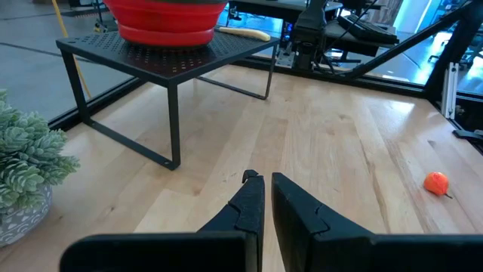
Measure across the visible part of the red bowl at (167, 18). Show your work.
True size: about 13.5 cm
Opposite edges: (117, 23), (216, 23)
Size in pixels = 216 - 117 = 99 px
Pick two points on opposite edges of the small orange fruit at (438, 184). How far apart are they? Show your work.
True size: about 3.5 cm
Opposite edges: (437, 195), (440, 172)
Size in pixels = sqrt((440 - 437)^2 + (195 - 172)^2) = 23 px
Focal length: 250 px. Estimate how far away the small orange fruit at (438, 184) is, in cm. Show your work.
Depth = focal length * true size / size in pixels = 250 * 3.5 / 23 = 38.0 cm
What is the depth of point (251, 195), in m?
0.081
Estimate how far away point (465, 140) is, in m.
0.507
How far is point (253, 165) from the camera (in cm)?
37.3
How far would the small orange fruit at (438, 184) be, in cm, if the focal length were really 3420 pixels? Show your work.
Depth = focal length * true size / size in pixels = 3420 * 3.5 / 23 = 520.4 cm
